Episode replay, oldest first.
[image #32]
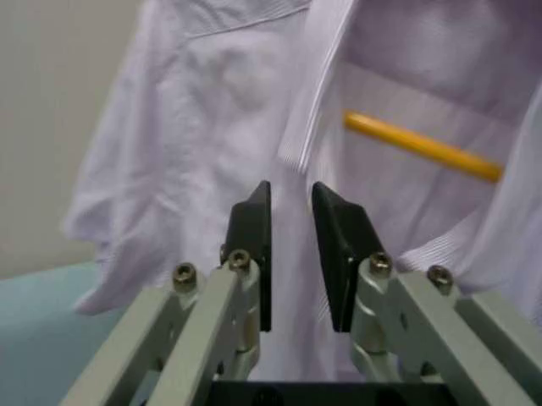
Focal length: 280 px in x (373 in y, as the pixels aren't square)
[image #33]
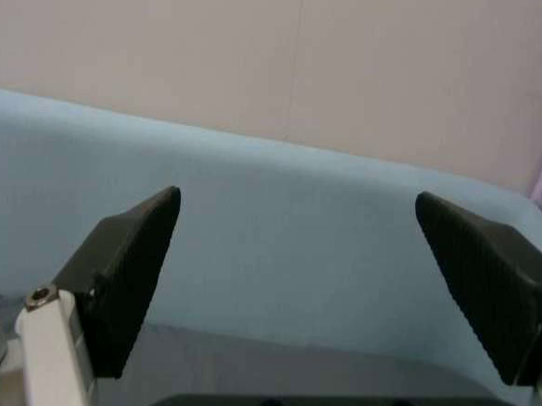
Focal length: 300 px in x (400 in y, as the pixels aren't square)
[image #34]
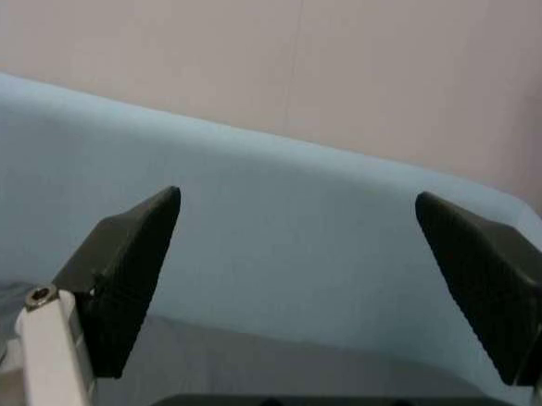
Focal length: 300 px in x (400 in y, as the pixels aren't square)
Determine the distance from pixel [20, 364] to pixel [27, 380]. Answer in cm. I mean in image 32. ~2.5 cm
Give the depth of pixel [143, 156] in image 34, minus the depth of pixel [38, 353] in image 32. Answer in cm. -12.8 cm
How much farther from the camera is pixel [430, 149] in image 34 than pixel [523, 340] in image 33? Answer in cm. 37.4 cm
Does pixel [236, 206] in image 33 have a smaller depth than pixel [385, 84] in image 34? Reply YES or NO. YES
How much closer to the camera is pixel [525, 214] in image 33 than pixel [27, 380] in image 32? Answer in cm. 9.4 cm
